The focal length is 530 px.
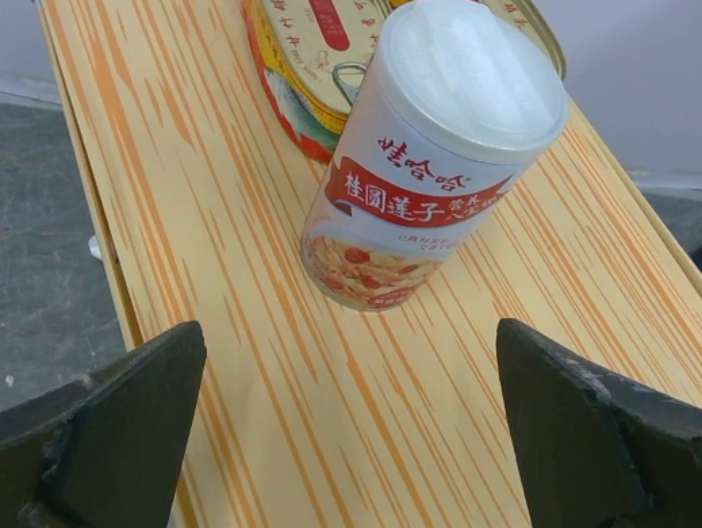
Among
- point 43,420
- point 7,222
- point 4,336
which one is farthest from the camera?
point 7,222

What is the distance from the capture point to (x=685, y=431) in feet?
0.238

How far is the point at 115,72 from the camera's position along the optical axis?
268 mm

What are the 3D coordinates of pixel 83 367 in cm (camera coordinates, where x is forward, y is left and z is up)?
(49.7, 25.3, -9.8)

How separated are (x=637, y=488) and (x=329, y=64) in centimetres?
23.8

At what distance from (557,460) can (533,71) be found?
4.98 inches

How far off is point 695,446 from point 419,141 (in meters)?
0.114

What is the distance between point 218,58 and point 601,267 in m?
0.248

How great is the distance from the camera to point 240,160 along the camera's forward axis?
268 mm

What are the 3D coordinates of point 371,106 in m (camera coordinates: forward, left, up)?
(0.168, -0.006, 0.050)

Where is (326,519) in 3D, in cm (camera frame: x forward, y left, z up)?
(19.7, 0.9, -9.6)

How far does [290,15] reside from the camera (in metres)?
0.271

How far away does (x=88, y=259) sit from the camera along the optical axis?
21.62 inches

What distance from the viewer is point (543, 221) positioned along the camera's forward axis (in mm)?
306

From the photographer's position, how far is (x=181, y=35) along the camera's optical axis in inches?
11.58

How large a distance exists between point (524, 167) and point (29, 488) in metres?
0.152

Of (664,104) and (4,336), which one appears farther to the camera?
(664,104)

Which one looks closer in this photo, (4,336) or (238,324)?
(238,324)

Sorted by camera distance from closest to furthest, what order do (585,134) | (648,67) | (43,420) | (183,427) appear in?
(43,420)
(183,427)
(585,134)
(648,67)

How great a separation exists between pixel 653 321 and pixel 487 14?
207 mm

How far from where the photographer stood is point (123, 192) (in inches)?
9.31

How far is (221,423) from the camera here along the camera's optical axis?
0.663 ft

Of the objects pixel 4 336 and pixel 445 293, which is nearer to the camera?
pixel 445 293
